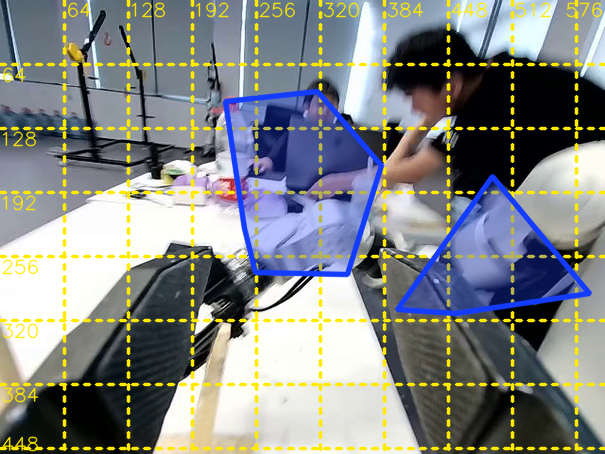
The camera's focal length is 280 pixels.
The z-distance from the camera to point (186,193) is 800 millimetres.
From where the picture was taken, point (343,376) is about 371 millimetres away.
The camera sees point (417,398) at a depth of 71 millimetres.
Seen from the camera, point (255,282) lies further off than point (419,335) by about 200 millimetres.
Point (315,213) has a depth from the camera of 306 millimetres.
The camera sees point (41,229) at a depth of 556 millimetres.
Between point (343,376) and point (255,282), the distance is 197 millimetres.
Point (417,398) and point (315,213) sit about 245 millimetres from each other.
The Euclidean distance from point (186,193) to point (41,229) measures 326 millimetres.
